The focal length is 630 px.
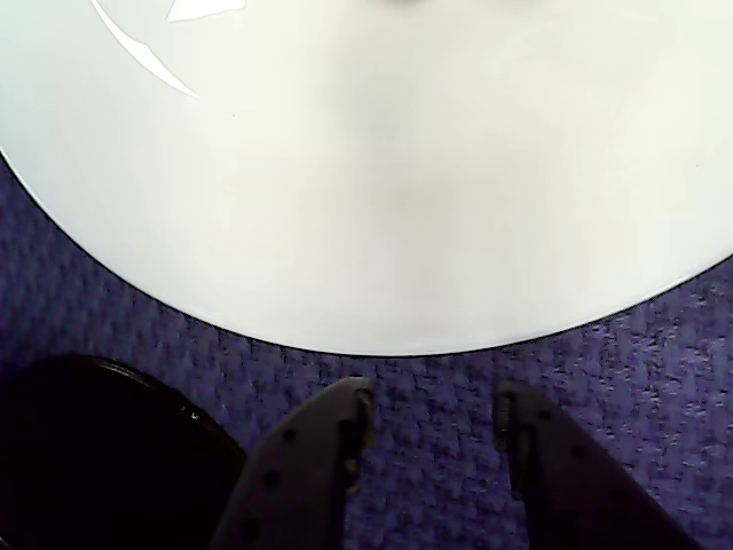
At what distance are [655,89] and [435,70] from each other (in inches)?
1.83

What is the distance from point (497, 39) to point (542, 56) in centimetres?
1.0

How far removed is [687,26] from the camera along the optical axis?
0.103 metres

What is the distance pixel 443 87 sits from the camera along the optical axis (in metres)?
0.128

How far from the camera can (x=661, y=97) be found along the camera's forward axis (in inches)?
4.27

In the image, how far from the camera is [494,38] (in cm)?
12.0

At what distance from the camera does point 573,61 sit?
0.114 m

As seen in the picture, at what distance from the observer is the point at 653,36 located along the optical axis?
106 mm

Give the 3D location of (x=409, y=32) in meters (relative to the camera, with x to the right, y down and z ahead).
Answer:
(-0.001, -0.051, 0.128)

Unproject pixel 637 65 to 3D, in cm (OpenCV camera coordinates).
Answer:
(4.4, -4.0, 10.9)

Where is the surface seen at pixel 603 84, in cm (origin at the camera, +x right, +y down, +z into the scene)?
(3.7, -3.6, 11.3)

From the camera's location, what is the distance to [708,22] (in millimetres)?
101

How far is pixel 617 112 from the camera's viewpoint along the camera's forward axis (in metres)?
0.113

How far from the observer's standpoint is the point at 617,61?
0.110 m
